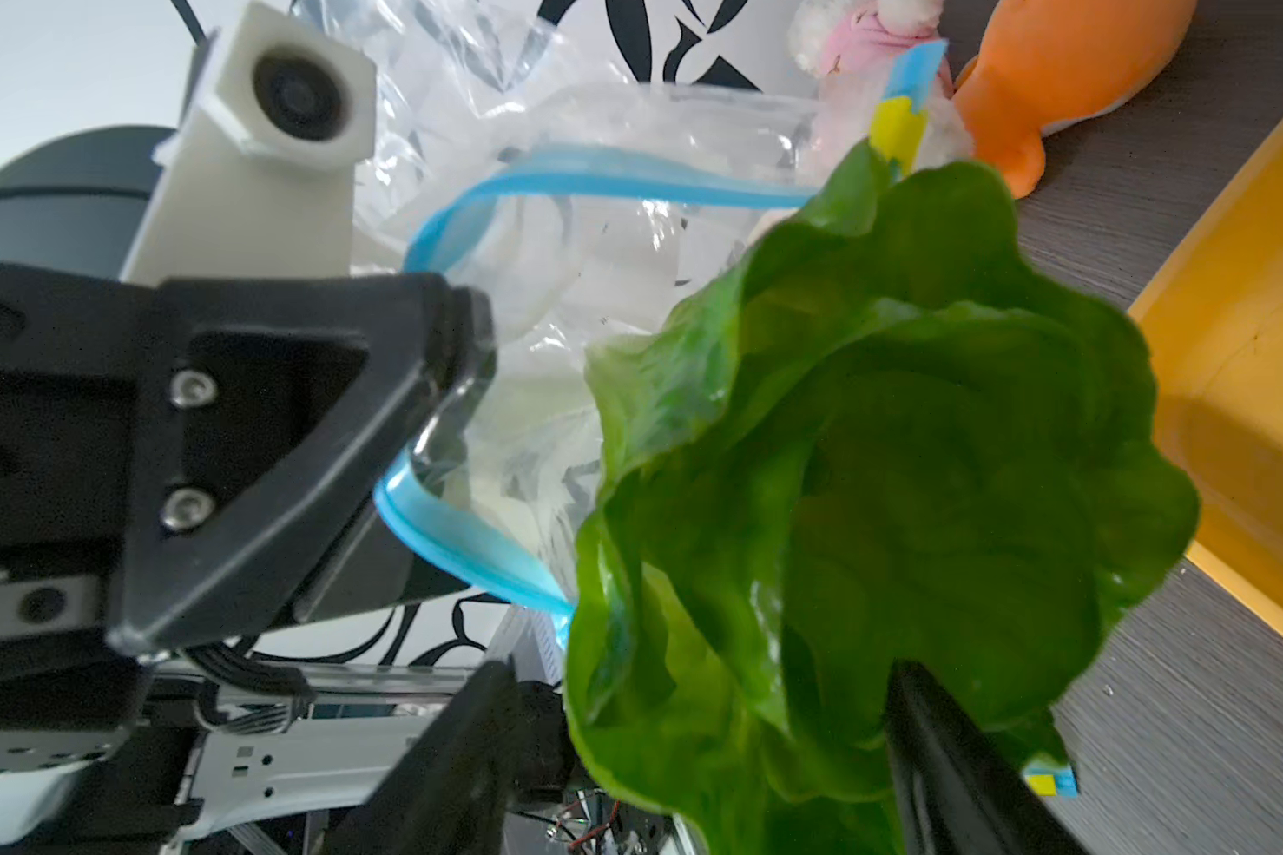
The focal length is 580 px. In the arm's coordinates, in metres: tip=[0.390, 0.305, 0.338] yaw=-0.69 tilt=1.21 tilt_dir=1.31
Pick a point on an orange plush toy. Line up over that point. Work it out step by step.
Orange plush toy: pixel (1075, 21)
Spot straight below the gripper: (1220, 733)
Offset right in the picture ≈ 0.074 m, ignoring height (the point only appears left of the landing spot because of the viewpoint)
Offset up in the picture ≈ 0.325 m
Picture right, in the arm's axes = (cos(yaw), sin(yaw)) = (cos(-0.69), sin(-0.69)) = (0.771, -0.637)
Picture up, in the arm's axes = (-sin(yaw), cos(yaw)) = (0.637, 0.771)
Move = offset right · picture right + offset up · picture up = 0.074 · (0.771, -0.637) + 0.325 · (0.637, 0.771) = (0.264, 0.203) m
Goal = tip + move = (0.390, 0.305) + (0.264, 0.203) = (0.654, 0.508) m
Length of the move = √(0.264² + 0.203²) = 0.333 m
Lined up before moving (within 0.02 m)? 0.333 ≥ 0.02, so no
